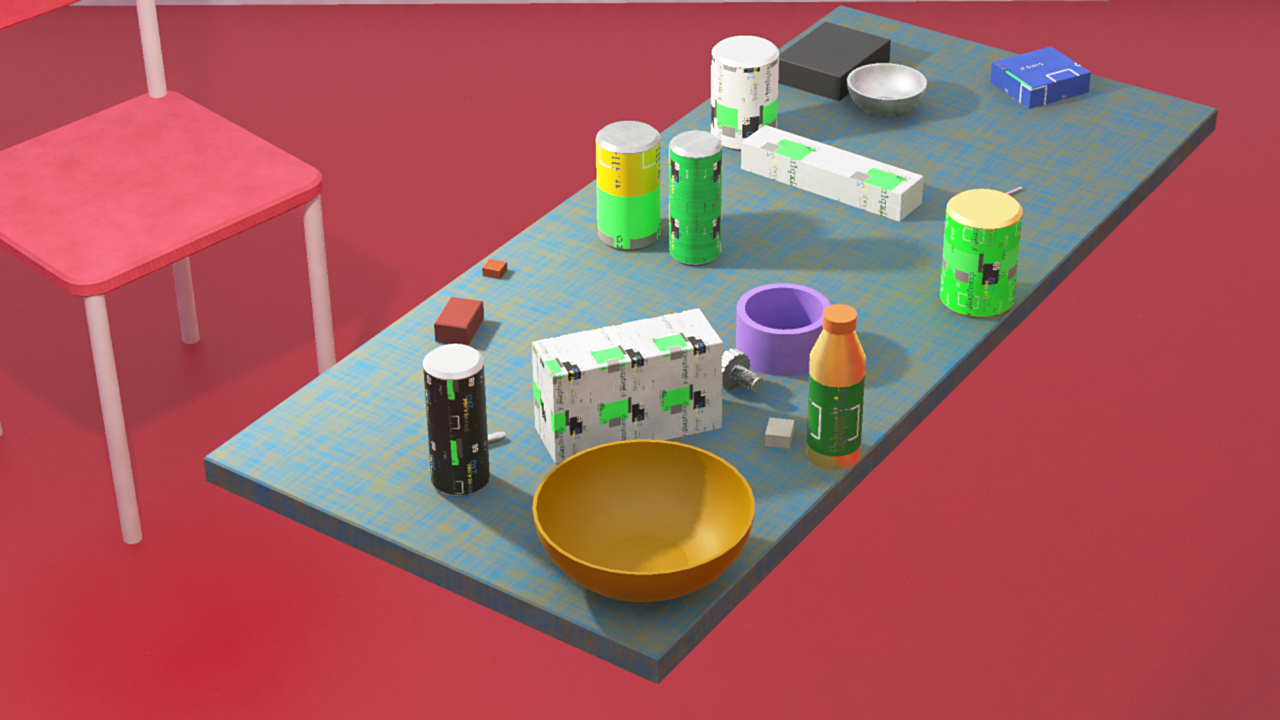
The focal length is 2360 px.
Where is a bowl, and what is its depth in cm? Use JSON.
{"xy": [886, 89], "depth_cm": 274.2}
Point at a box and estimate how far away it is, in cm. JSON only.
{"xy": [628, 383], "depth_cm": 213.1}
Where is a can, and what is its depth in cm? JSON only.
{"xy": [456, 419], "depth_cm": 206.0}
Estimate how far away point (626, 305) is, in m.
2.375
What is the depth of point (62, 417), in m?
3.761
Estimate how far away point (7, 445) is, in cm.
369.9
